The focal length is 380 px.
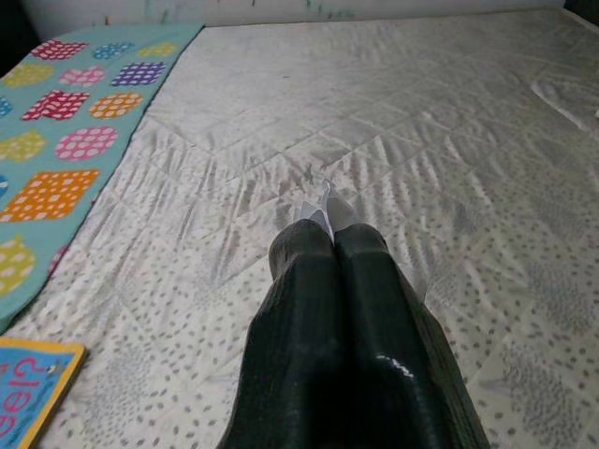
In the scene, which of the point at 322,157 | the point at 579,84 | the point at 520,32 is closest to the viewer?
the point at 322,157

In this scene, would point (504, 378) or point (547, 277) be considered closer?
point (504, 378)

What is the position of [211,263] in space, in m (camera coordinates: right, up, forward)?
(-0.128, -0.058, 0.542)

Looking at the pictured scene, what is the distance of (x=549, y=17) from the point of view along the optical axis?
1.176 m

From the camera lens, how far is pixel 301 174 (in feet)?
2.227

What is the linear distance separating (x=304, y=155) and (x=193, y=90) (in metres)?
0.411

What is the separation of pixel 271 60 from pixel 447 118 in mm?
521

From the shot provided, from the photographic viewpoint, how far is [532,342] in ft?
1.421

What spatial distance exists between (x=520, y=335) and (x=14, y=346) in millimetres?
604

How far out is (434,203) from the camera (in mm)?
608

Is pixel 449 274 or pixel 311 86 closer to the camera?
pixel 449 274

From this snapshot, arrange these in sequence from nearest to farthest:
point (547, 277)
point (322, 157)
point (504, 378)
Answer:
point (504, 378)
point (547, 277)
point (322, 157)

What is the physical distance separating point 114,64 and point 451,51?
0.942m

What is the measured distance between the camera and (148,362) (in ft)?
1.450

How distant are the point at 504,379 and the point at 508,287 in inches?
5.03

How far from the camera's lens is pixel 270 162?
2.334ft

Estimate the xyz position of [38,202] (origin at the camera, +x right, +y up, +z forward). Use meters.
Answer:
(-0.461, 0.036, 0.664)

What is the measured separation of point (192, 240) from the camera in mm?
577

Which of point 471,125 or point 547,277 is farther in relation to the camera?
point 471,125

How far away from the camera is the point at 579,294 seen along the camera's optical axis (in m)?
0.477

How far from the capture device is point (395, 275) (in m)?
0.072

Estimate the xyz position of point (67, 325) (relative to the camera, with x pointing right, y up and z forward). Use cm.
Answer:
(-30.0, -13.3, 48.7)

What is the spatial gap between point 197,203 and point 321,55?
2.133 feet
